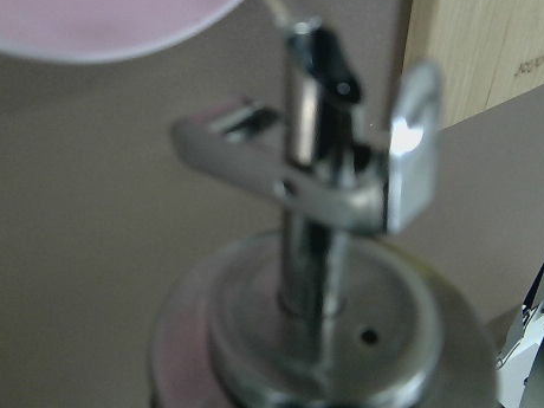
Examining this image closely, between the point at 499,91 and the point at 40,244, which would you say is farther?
the point at 499,91

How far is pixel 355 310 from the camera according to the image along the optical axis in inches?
5.11

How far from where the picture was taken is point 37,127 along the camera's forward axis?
21.7cm

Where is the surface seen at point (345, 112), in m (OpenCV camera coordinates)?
(0.013, -0.017, 0.100)

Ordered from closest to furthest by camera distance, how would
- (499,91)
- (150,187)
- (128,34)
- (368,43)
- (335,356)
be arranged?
1. (128,34)
2. (335,356)
3. (150,187)
4. (368,43)
5. (499,91)

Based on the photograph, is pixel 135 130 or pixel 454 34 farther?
pixel 454 34

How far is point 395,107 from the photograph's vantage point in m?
0.334

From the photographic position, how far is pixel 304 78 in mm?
100

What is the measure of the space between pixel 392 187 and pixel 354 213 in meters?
0.010

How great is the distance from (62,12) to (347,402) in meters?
0.089

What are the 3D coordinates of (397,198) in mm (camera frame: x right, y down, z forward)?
(25, -1, 112)

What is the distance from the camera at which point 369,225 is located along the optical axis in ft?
0.357

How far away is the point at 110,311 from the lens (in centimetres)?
30.9

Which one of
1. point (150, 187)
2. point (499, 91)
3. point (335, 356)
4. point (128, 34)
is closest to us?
point (128, 34)

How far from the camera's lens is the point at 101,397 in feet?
1.164

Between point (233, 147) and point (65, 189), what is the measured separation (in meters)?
0.141

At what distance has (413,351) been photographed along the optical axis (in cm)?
12.1

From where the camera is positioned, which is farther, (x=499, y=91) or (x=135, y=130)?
(x=499, y=91)

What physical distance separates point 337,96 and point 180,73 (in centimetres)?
15.4

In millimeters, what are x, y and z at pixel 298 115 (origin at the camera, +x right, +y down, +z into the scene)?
(5, -17, 103)

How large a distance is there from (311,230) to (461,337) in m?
0.051

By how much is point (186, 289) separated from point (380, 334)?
50 mm

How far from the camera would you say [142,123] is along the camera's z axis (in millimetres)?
244
